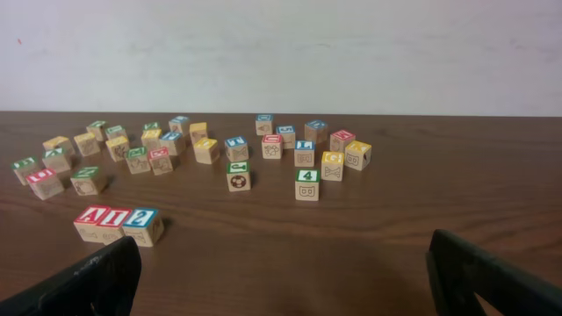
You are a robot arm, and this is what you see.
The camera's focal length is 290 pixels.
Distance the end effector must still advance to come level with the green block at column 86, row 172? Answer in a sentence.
Ignoring sideways offset, the green block at column 86, row 172 is ahead of the fingertips along the tool axis by 28.2cm.
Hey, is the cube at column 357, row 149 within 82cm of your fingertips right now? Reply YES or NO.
YES
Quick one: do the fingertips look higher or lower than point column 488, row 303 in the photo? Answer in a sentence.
The fingertips are higher in the photo.
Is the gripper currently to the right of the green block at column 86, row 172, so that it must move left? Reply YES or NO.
YES
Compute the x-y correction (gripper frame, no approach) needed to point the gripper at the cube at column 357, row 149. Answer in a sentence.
Aligning the claw with the cube at column 357, row 149 in the tool frame takes 11.5cm right and 9.4cm down.
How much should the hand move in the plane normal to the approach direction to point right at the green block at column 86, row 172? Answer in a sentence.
The sideways and vertical offset from the gripper's axis to the green block at column 86, row 172 is 27.4cm left and 11.6cm down.
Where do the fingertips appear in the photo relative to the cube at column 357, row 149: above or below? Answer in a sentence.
The fingertips appear below the cube at column 357, row 149 in the photo.
